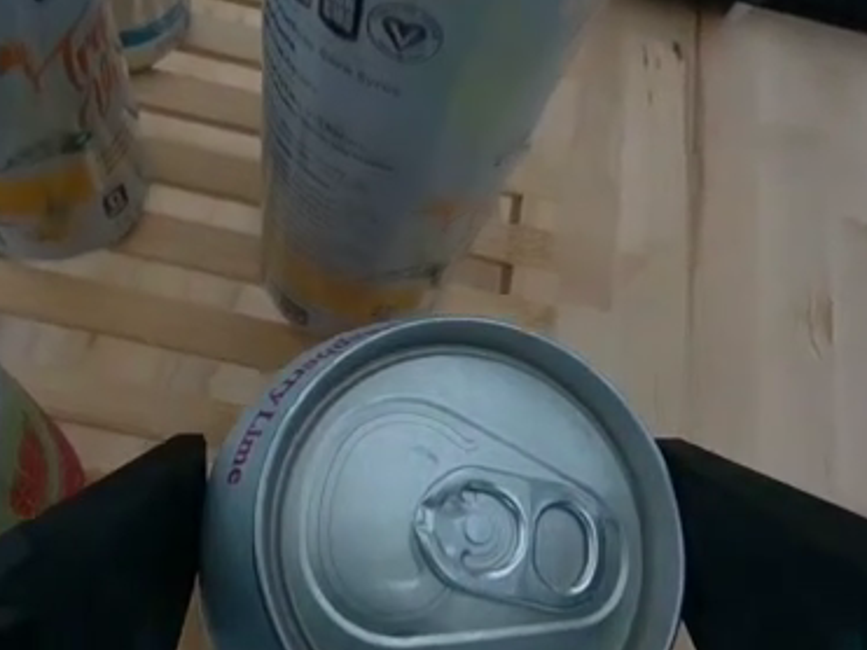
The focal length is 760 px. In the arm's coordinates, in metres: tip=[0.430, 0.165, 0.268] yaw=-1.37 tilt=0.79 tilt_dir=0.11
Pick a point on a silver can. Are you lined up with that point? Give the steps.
Silver can: at (150, 29)
Where the gripper would land if it went straight down: (446, 480)
Offset right in the image ≈ -0.075 m
Offset up in the image ≈ 0.164 m
Image right, in the arm's axes = (cos(yaw), sin(yaw)) = (cos(-1.37), sin(-1.37)) = (0.199, -0.980)
Image up, in the arm's axes = (-sin(yaw), cos(yaw)) = (0.980, 0.199)
Move = offset right · image right + offset up · image up = -0.075 · (0.199, -0.980) + 0.164 · (0.980, 0.199) = (0.146, 0.106) m
New position = tip + move = (0.430, 0.165) + (0.146, 0.106) = (0.576, 0.271) m
Length of the move = √(0.146² + 0.106²) = 0.180 m
Lined up (within 0.02 m)? 0.180 ≥ 0.02, so no
